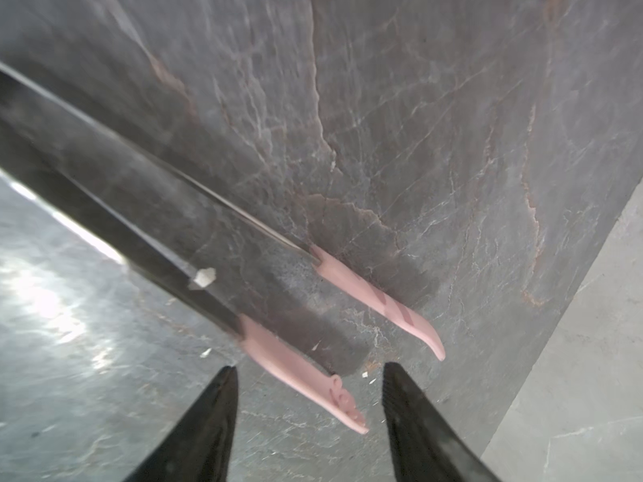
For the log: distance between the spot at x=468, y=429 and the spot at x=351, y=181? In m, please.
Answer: 0.46 metres
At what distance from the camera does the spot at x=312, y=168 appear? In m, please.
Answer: 0.09 metres
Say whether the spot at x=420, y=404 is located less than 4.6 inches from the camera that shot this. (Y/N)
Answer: Y
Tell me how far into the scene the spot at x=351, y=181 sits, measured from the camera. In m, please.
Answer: 0.10 metres
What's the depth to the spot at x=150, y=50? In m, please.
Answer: 0.05 metres
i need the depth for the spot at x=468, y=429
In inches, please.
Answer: 16 inches
